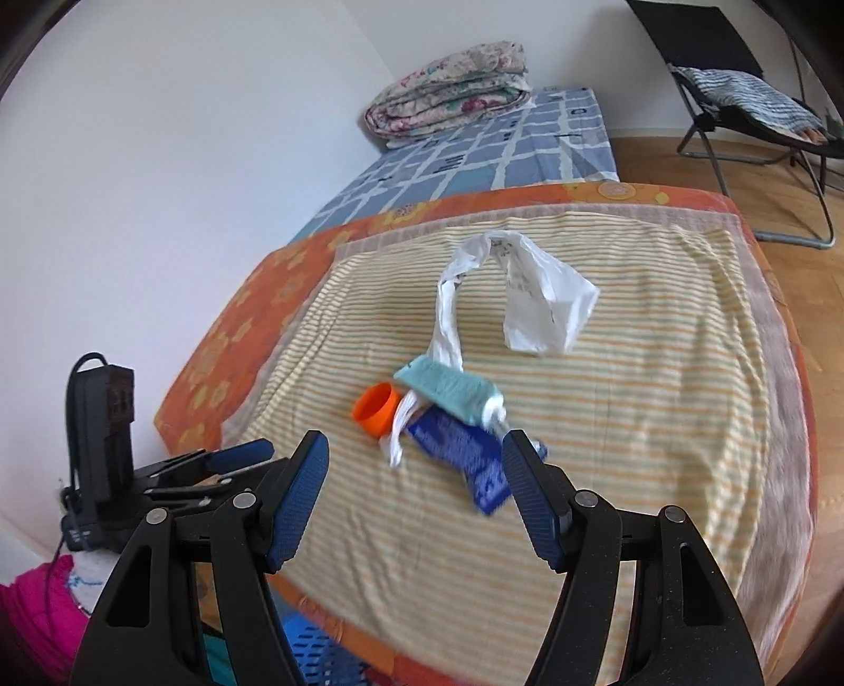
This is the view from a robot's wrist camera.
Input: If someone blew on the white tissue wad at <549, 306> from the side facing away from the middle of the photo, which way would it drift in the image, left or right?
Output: left
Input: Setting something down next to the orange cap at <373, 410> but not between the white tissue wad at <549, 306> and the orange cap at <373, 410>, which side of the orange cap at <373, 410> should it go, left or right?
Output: left
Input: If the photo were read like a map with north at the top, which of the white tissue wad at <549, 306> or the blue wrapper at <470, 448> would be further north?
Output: the white tissue wad
